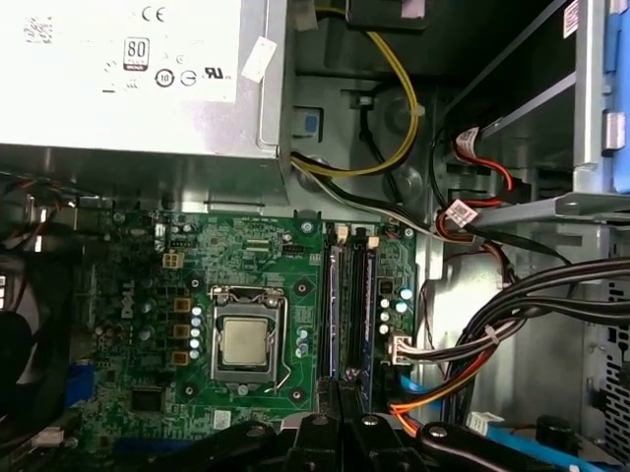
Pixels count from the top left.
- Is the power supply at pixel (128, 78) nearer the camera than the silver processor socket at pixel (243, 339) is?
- yes
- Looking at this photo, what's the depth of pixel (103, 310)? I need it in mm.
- 272mm
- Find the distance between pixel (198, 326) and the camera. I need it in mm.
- 272mm
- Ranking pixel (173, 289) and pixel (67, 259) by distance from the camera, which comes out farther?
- pixel (173, 289)
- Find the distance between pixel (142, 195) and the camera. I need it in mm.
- 264mm
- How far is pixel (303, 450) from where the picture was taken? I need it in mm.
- 95mm
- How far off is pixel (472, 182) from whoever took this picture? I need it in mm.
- 289mm
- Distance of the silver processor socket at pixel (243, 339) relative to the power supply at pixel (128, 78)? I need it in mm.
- 184mm
